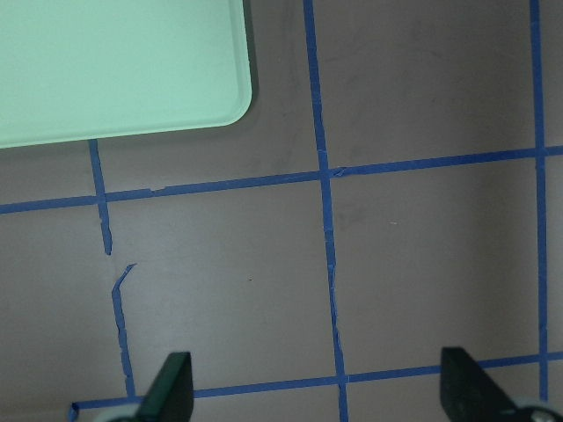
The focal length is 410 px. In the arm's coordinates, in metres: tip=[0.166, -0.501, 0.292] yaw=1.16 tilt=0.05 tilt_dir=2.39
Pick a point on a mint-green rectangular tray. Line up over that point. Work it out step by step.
Mint-green rectangular tray: pixel (115, 71)
Where the gripper would land: (292, 249)
Error right in the image: about -0.181 m
Error up in the image: about 0.192 m
Image right, in the arm's axes = (cos(yaw), sin(yaw)) = (cos(1.16), sin(1.16)) = (0.399, 0.917)
Image up, in the arm's axes = (-sin(yaw), cos(yaw)) = (-0.917, 0.399)
Move = error right * image right + error up * image up = -0.181 * (0.399, 0.917) + 0.192 * (-0.917, 0.399) = (-0.248, -0.089) m
Goal = tip + move = (0.166, -0.501) + (-0.248, -0.089) = (-0.082, -0.590) m
Length of the move = sqrt((-0.248)^2 + (-0.089)^2) = 0.263 m
Lined up before the move (within 0.02 m)? 0.263 >= 0.02, so no
